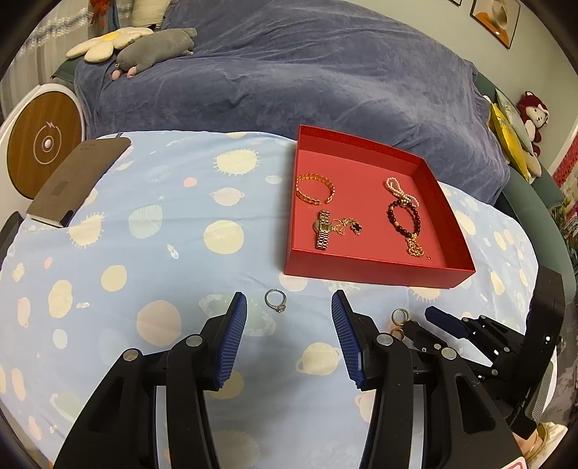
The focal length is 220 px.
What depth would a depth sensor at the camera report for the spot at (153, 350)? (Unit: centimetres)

15.7

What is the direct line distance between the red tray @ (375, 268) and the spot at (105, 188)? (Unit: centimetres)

38.1

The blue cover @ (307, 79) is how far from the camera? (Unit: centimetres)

65.3

